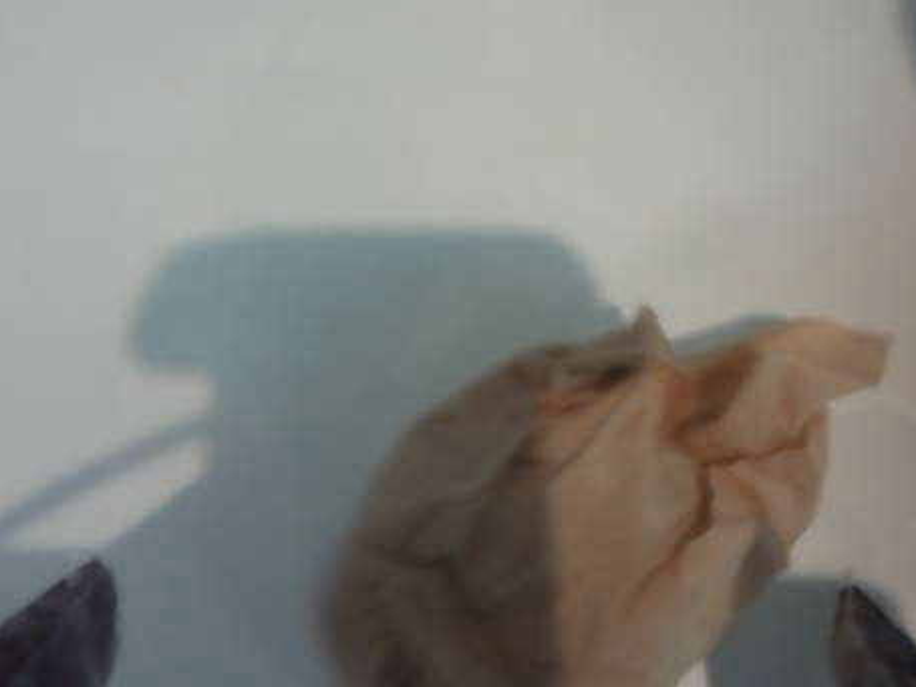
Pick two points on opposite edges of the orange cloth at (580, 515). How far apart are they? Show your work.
True span ≈ 6.6 cm
Endpoints: (363, 515), (810, 515)
Span in the image = 810 - 363 = 447 px
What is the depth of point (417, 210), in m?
0.179
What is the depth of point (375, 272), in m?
0.173
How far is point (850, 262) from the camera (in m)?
0.176
